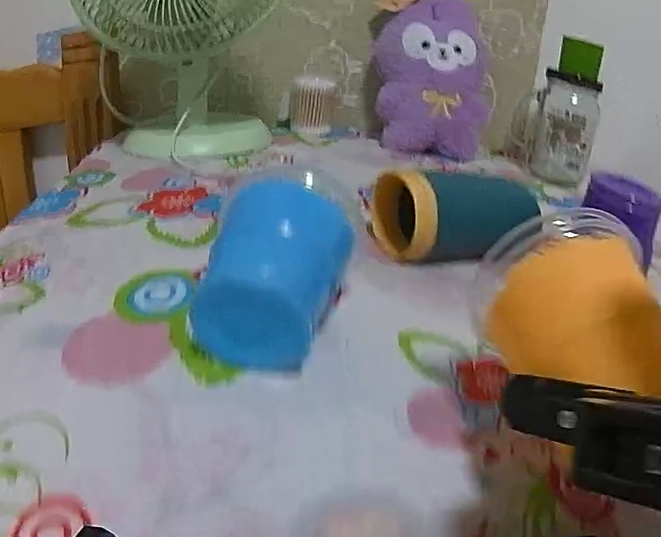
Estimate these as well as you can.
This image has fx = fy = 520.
[request] Which object lies further away from the lens, the surface at (599,489) or the table at pixel (246,469)? Reply in plain English.
[reply] Of the pair the surface at (599,489) and the table at pixel (246,469), the one farther out is the table at pixel (246,469).
[request] distance from the surface at (237,409) to the table at pixel (246,469), in cm? Reply in plain English.
[reply] Going straight from the surface at (237,409) to the table at pixel (246,469) covers 3.3 cm.
[request] From where the camera sits, does the surface at (655,479) lie nearer than the surface at (165,496)?
[reply] Yes.
[request] I want the one farther from the camera, the surface at (237,409) or the surface at (98,35). Reply in plain English.
[reply] Depth comparison of the surface at (237,409) and the surface at (98,35): the farther is the surface at (98,35).
[request] What's the depth to the surface at (254,455), in cm? Reply in plain English.
[reply] The surface at (254,455) has a depth from the camera of 18.2 cm.
[request] Checking: how far is the surface at (513,294) from my camera right now, in cm? Reply in plain English.
[reply] The camera sees the surface at (513,294) at a depth of 17.3 cm.
